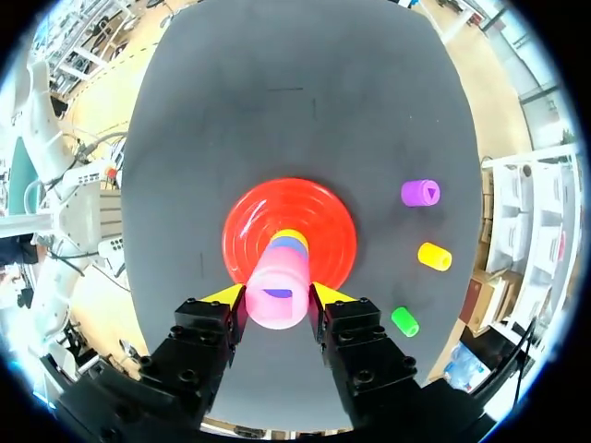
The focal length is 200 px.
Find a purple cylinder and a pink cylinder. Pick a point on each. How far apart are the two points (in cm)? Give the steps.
Purple cylinder: pixel (417, 193), depth ≈ 20.0 cm
Pink cylinder: pixel (278, 286), depth ≈ 10.4 cm
Offset across the image ≈ 18.1 cm
Depth offset = 20.0 − 10.4 = 9.6 cm
Distance = √(offset across the image² + depth offset²) = √(18.1² + 9.6²) = 20.5 cm
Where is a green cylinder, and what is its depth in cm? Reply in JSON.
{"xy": [403, 318], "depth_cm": 22.4}
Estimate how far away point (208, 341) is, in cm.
6.3
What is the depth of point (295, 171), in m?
0.246
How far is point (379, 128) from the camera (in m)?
0.232
